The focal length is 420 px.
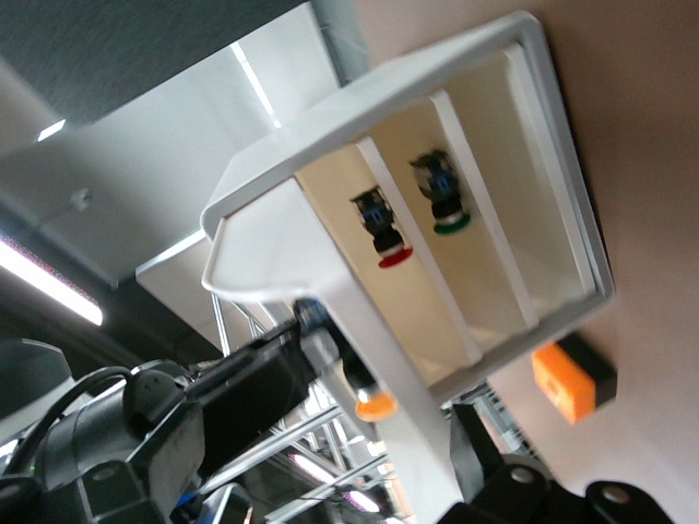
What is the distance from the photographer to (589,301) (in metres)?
0.423

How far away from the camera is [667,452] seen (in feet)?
1.624

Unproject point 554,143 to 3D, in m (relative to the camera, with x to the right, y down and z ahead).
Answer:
(0.169, -0.103, 0.353)

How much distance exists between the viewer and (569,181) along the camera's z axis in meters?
0.365

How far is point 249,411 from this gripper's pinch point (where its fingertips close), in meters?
0.155

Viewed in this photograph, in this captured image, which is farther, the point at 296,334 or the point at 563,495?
the point at 296,334

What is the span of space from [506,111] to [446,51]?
0.244 ft

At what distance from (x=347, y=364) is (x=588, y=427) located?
58.0 centimetres

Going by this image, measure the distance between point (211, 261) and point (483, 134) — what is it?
10.30 inches

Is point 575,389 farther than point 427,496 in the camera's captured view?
Yes

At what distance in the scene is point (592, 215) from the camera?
1.255ft

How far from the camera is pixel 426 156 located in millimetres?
399

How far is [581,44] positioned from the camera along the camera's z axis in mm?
294

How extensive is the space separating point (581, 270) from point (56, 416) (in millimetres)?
447

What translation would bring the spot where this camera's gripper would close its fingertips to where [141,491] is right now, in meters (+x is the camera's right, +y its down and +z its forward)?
(-0.037, -0.012, -0.070)

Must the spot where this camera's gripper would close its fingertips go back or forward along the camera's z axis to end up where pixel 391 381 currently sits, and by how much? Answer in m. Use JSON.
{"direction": "forward", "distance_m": 0.055}

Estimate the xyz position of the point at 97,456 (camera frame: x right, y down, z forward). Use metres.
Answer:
(-0.163, 0.121, 0.267)

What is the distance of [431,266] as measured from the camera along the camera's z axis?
37.4cm

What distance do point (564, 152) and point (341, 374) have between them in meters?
0.275

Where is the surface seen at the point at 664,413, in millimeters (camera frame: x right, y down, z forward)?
(337, 159, 454)

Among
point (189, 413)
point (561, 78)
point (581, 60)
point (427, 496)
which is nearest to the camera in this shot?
point (189, 413)

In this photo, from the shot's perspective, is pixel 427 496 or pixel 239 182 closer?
pixel 427 496

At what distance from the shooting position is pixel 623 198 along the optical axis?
33.8cm

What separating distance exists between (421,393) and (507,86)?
267 mm

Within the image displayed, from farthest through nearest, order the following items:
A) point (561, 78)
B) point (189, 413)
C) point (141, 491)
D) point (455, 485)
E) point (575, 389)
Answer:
point (575, 389) > point (561, 78) > point (455, 485) > point (189, 413) > point (141, 491)

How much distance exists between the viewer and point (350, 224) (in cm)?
42.9

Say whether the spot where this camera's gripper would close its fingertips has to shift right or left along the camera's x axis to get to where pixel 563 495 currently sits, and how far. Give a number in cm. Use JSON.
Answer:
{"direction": "right", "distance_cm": 6.3}
